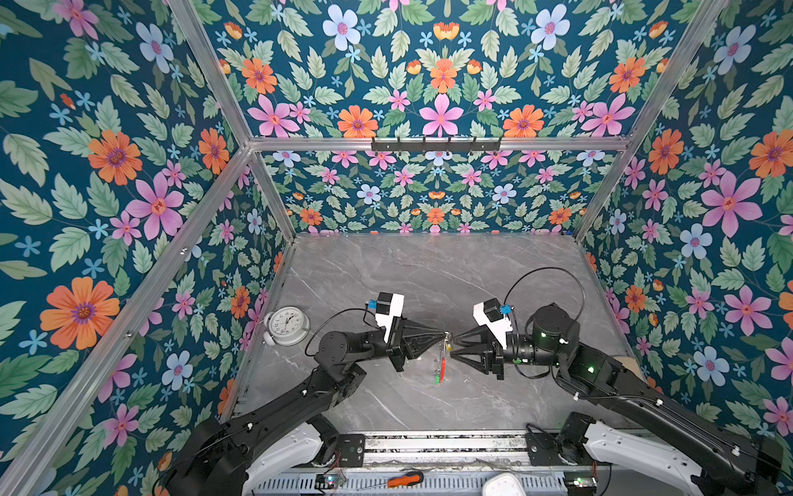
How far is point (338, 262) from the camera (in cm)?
114.5
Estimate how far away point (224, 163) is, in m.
0.87
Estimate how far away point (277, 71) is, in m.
0.80
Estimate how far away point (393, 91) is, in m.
0.84
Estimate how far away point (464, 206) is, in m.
1.17
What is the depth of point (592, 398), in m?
0.51
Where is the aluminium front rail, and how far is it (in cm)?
(485, 451), 76.3 cm
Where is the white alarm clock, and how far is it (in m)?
(284, 326), 0.927 m
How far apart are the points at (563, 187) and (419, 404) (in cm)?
88.6
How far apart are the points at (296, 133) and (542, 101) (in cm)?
73.9
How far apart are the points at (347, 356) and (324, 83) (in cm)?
72.3
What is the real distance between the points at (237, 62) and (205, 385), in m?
0.85
